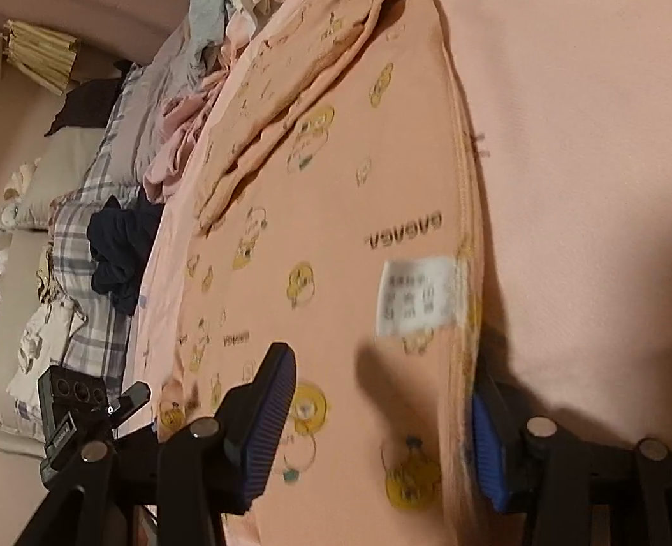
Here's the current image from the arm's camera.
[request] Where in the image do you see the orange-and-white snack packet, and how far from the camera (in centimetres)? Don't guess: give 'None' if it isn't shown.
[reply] None
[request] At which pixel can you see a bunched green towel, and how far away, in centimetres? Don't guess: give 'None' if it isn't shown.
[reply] None
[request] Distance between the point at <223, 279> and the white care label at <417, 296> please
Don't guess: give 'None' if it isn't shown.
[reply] 21 centimeters
